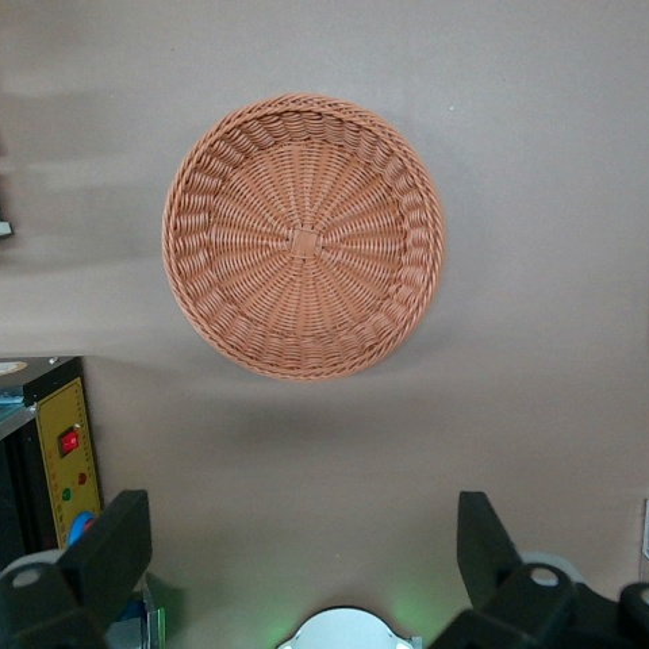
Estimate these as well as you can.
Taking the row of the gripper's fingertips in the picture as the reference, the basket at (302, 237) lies above it.
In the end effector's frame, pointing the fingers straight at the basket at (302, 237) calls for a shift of 35 millimeters left and 86 millimeters up.
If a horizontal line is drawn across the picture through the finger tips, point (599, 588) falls below it.
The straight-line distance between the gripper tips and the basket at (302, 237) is 449 millimeters.
